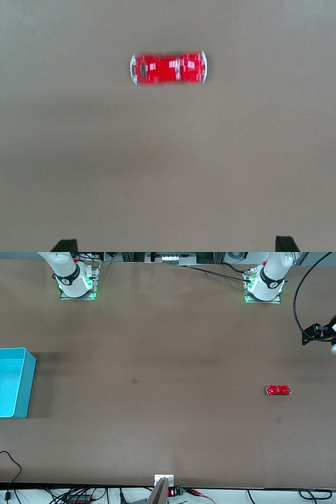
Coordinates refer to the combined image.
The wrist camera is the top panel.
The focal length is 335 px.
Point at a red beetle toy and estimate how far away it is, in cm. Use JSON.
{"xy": [169, 68], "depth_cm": 50.5}
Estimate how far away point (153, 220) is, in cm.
58.7
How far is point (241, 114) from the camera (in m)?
0.540
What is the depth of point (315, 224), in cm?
58.8
